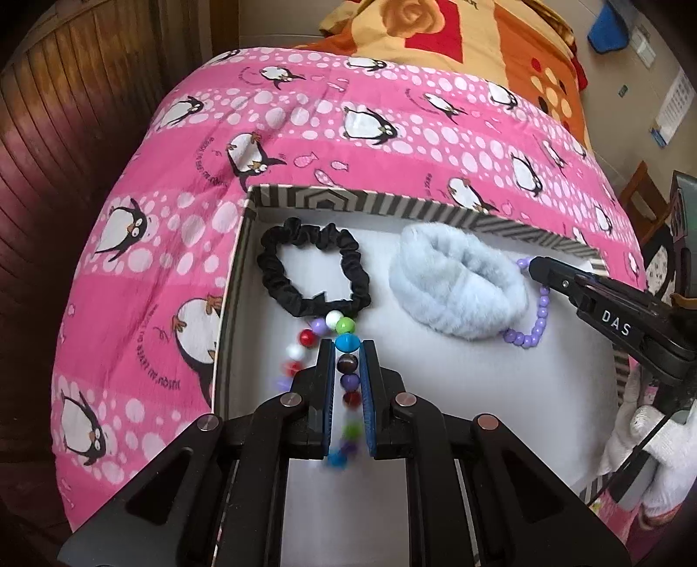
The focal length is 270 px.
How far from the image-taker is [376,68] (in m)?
0.253

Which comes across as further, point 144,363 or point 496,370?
point 496,370

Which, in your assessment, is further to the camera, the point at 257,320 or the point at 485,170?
the point at 485,170

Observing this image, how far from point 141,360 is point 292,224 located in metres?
0.122

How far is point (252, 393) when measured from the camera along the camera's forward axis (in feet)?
0.405

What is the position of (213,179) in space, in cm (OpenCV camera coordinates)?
(-9.5, -7.7, 16.7)

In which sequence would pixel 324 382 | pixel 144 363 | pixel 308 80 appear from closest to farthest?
pixel 324 382
pixel 144 363
pixel 308 80

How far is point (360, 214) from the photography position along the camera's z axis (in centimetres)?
16.2

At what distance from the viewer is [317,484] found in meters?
0.112

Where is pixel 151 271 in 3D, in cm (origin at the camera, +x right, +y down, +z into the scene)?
(-11.8, -0.8, 13.4)

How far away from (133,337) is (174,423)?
5.5 centimetres

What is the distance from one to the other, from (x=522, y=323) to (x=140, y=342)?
0.258 m

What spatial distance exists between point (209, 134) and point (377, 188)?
148 mm

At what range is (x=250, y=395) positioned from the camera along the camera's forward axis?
0.122 meters

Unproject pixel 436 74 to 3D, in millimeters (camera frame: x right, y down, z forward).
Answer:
(119, -274, 255)

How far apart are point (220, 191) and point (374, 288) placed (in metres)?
0.127

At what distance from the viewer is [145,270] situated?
0.435 ft

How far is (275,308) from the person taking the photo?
145 mm

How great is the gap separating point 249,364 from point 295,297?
43 millimetres

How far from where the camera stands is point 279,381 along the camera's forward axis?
13.1 centimetres

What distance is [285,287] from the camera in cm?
14.5

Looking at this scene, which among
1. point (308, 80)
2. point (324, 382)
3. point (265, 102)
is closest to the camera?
point (324, 382)

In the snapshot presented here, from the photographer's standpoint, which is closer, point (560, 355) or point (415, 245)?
point (415, 245)
